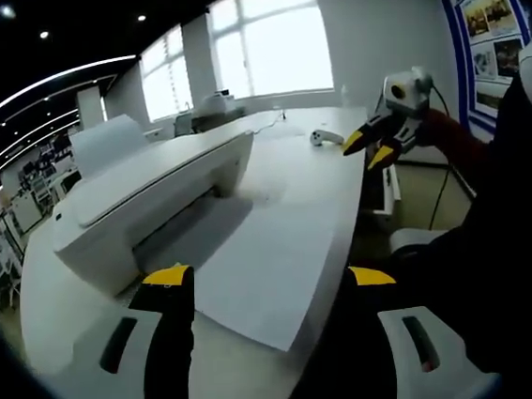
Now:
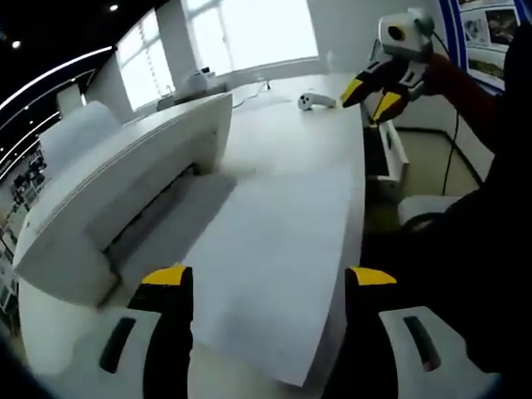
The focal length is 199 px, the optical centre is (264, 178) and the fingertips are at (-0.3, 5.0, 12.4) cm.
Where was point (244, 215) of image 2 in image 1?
[256, 236]
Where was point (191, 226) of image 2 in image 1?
[212, 239]
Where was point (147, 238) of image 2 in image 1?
[171, 244]
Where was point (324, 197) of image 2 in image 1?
[321, 224]
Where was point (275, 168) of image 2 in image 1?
[285, 198]
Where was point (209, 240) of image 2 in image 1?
[225, 253]
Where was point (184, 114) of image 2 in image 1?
[217, 147]
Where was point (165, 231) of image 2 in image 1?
[189, 240]
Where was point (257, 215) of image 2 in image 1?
[268, 234]
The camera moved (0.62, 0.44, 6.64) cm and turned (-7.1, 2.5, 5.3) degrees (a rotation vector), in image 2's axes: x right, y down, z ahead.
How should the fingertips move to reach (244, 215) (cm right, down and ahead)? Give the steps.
Match in image 1: (256, 236)
Lens distortion: small
Without the rotation = (256, 236) rotated by (7.1, -2.5, -5.3) degrees = (252, 211)
Shift in x = 252 - 244 = 8 px, too small to triangulate
Estimated depth: about 21.5 cm
Right of the camera = (x - centre x) * depth / focal length = (244 - 264) * 21.5 / 199 = -2.2 cm
Down from the camera = (y - centre y) * depth / focal length = (215 - 178) * 21.5 / 199 = 4.0 cm
Offset = (right, down, depth) - fingertips = (-2.2, 4.0, 21.5) - (-0.3, 5.0, 12.4) = (-1.9, -1.0, 9.1) cm
Between the fingers? no
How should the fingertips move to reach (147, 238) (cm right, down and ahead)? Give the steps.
Match in image 1: (171, 244)
Lens distortion: too large to triangulate
Estimated depth: about 23.7 cm
Right of the camera: about -16.5 cm
Down from the camera: about 8.6 cm
Offset = (right, down, depth) - fingertips = (-16.5, 8.6, 23.7) - (-0.3, 5.0, 12.4) = (-16.2, 3.6, 11.3) cm
Between the fingers? no
